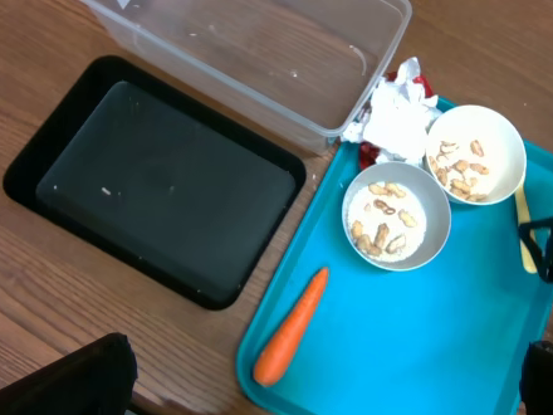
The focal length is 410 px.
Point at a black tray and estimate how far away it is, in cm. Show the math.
Pixel: (170, 186)
Endpoints: (49, 118), (268, 242)
Apparent size = sqrt((268 - 49)^2 + (242 - 118)^2) = 252 px
Physical size: about 27.2 cm
Depth = focal length * physical size / apparent size = 410 * 27.2 / 252 = 44.3 cm
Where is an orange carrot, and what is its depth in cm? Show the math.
Pixel: (275, 356)
Endpoints: (261, 384), (327, 268)
Apparent size = sqrt((327 - 261)^2 + (384 - 268)^2) = 133 px
Physical size: about 13.6 cm
Depth = focal length * physical size / apparent size = 410 * 13.6 / 133 = 41.9 cm
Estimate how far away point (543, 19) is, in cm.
57.5
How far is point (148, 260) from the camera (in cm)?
44.6
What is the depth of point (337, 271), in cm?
46.7
